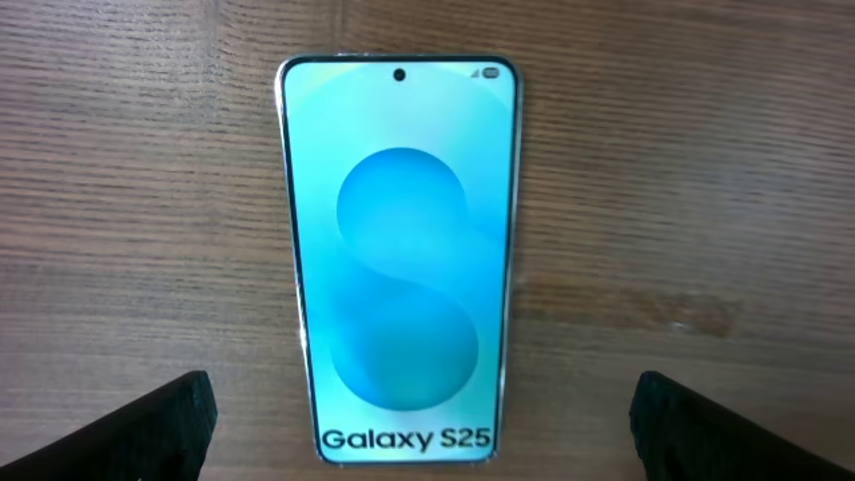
Up/down to aim the jaws at the phone at (398, 122) (camera frame) = up
remaining stroke from the fingertips to the phone at (398, 122) (cm) = 6
